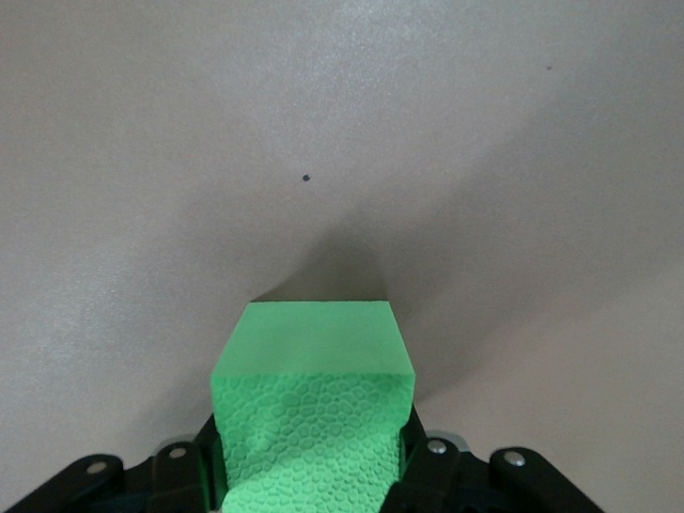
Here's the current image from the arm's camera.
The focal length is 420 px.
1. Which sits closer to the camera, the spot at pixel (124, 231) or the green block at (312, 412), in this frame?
The green block at (312, 412).
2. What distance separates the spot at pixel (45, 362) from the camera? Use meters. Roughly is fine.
Approx. 0.18m.
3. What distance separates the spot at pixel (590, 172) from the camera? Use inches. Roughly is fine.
Approx. 7in.
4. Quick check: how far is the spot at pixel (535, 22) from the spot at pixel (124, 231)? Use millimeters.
Approx. 179mm.
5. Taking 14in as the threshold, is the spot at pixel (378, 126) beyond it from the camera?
No.
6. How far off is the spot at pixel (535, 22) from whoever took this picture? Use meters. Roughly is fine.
Approx. 0.15m.
